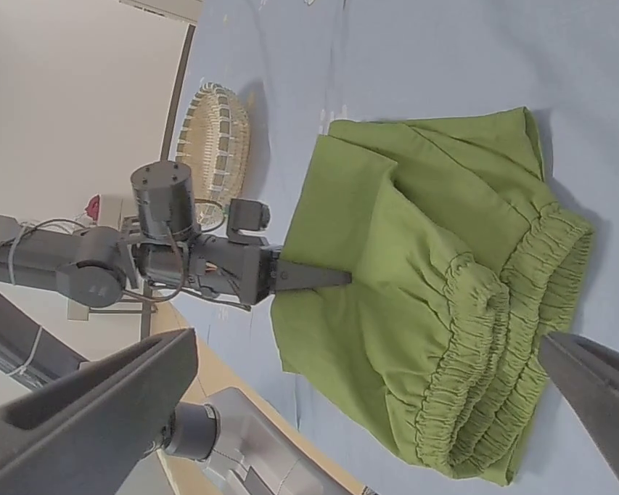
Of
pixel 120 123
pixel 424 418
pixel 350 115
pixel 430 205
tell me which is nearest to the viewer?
pixel 424 418

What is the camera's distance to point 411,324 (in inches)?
11.12

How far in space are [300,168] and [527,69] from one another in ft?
1.043

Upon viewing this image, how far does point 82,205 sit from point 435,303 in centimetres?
369.3

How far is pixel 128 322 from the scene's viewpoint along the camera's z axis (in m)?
3.489

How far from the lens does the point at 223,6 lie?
951 mm

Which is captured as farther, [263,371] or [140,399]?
[263,371]

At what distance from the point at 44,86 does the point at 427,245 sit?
12.646 ft

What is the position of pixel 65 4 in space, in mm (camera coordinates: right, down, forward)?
(-2388, -2088, 2728)

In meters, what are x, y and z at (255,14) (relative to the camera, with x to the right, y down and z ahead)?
(-0.132, -0.495, 0.711)

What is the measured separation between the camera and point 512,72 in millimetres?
238

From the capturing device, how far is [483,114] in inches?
10.34

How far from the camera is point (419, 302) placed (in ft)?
0.913

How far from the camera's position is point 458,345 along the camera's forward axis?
0.243 metres

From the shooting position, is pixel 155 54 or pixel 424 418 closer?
pixel 424 418

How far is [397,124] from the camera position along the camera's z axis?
0.316 metres

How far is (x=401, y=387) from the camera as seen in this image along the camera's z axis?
26.7cm

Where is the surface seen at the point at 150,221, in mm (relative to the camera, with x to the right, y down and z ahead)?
(-144, -19, 333)

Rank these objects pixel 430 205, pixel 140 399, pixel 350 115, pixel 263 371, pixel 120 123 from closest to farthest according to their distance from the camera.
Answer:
1. pixel 140 399
2. pixel 430 205
3. pixel 350 115
4. pixel 263 371
5. pixel 120 123

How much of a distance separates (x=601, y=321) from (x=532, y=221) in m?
0.077

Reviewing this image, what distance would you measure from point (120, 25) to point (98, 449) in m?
4.042

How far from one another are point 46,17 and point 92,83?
0.788m
